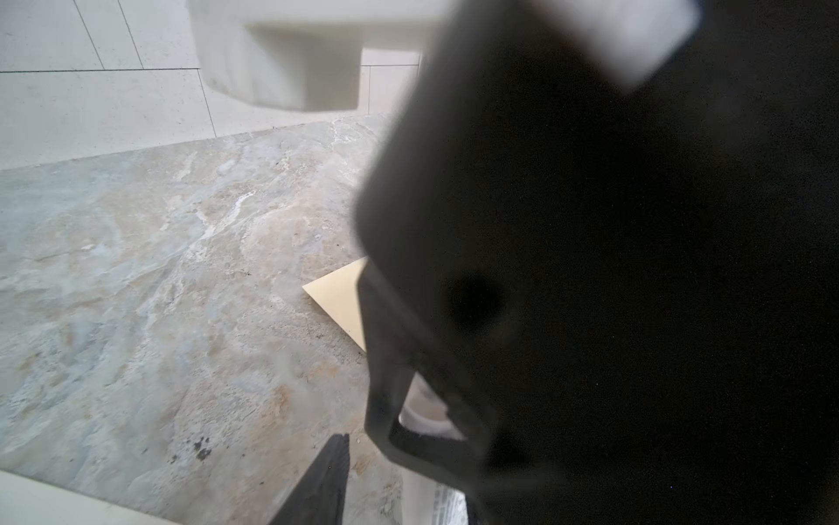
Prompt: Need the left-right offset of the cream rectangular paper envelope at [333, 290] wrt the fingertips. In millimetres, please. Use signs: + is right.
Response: -57

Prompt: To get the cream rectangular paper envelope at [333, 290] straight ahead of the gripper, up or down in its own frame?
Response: down

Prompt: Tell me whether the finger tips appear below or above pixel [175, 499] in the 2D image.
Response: above

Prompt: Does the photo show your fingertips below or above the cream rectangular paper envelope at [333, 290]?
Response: below

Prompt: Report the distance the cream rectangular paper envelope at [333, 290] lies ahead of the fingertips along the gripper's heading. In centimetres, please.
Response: 16

